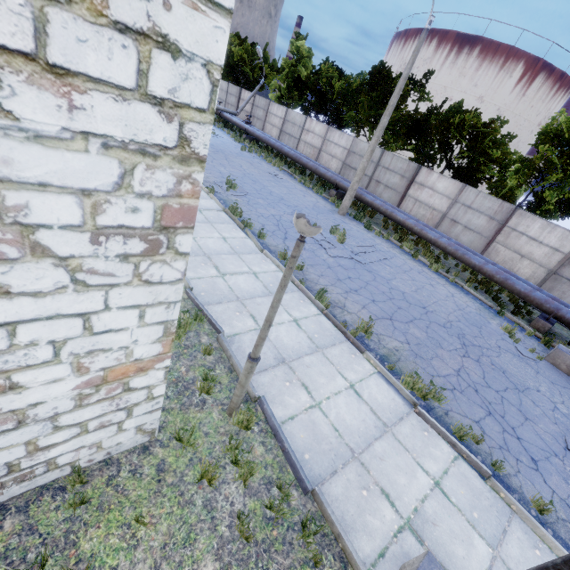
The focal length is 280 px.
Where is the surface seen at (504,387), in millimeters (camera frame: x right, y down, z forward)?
(5853, 2742, 7598)

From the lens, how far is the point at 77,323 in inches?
85.2

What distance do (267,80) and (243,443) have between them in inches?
1629

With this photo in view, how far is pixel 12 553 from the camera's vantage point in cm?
266

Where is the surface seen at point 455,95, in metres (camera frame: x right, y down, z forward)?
(42.83, -47.52, 71.56)

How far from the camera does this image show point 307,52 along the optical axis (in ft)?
105

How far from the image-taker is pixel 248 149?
74.2 ft

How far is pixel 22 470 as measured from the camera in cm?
279

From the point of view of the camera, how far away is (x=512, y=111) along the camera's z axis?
7050 cm

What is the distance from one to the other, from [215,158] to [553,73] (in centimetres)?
9309

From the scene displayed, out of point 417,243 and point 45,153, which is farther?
point 417,243

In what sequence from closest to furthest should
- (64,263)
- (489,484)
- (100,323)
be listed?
1. (64,263)
2. (100,323)
3. (489,484)

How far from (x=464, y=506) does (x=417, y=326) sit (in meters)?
4.93

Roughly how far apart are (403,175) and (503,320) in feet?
35.5

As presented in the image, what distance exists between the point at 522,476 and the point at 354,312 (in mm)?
4696

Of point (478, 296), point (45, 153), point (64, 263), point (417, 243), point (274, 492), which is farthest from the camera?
point (417, 243)

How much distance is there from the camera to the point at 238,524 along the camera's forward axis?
11.1ft

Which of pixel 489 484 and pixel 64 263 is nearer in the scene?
pixel 64 263

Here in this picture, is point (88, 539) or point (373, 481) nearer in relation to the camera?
point (88, 539)

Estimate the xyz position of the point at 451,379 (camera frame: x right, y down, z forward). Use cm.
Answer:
(414, 236, 710)

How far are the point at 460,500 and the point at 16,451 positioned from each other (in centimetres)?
595

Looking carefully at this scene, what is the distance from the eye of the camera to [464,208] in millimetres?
15961

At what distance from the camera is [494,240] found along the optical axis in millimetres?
14945
